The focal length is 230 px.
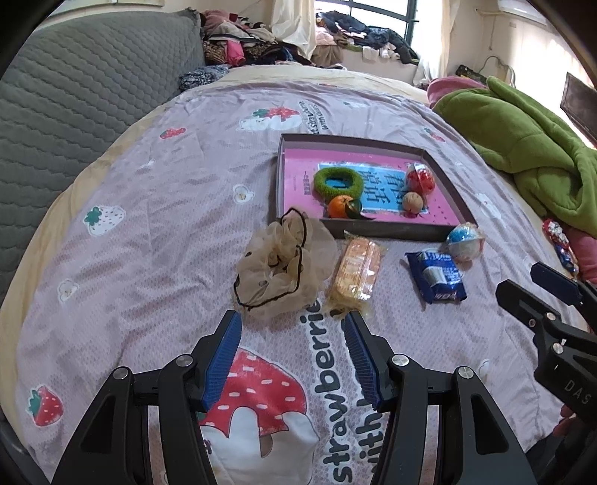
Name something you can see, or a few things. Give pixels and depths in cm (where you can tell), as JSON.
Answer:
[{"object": "green blanket", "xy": [530, 149]}, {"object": "walnut", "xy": [412, 202], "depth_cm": 29.2}, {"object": "grey quilted headboard", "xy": [74, 105]}, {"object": "blue snack packet", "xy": [437, 276], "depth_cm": 20.9}, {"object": "shallow dark box", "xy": [373, 228], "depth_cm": 26.4}, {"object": "blue-white wrapped ball", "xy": [465, 241], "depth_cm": 22.6}]

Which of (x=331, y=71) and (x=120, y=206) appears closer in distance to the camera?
(x=120, y=206)

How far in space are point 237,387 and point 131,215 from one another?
0.284 m

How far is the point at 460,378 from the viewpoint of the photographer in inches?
2.29

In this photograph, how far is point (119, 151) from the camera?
412 mm

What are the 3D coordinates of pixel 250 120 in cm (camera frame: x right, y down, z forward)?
(-10.4, -31.8, 46.8)

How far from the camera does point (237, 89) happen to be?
0.659m

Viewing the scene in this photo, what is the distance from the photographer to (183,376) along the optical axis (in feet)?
0.217

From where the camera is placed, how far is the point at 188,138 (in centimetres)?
41.9

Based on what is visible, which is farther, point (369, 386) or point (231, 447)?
point (231, 447)

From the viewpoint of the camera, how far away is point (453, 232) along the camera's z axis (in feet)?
0.798

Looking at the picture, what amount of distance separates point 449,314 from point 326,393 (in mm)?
159

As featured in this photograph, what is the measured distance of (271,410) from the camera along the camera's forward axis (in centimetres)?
15.2

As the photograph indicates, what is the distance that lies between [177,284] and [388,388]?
223 mm

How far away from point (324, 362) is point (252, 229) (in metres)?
0.171

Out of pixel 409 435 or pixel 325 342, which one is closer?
pixel 409 435

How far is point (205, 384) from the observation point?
0.067 metres

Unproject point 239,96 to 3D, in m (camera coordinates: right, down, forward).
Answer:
(-0.176, -0.508, 0.589)
